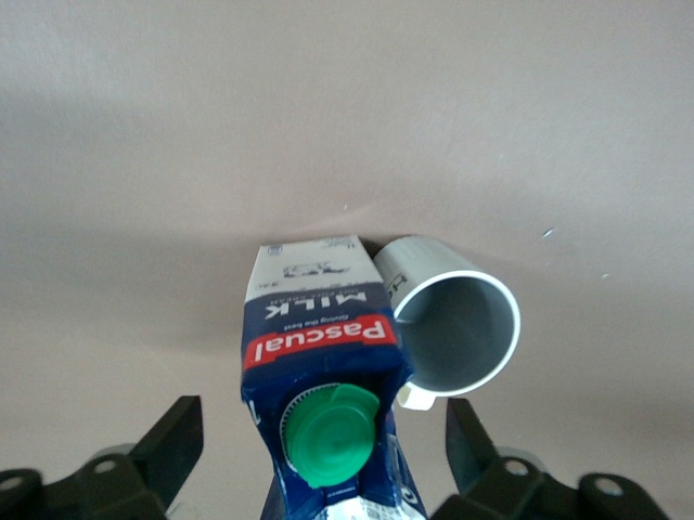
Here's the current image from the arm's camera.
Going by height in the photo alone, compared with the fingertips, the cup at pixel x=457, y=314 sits higher.
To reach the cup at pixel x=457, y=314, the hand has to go right.
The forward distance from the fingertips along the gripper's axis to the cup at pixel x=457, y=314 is 6 inches.
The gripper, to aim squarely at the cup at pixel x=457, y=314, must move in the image up.
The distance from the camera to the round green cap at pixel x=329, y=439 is 6 inches.
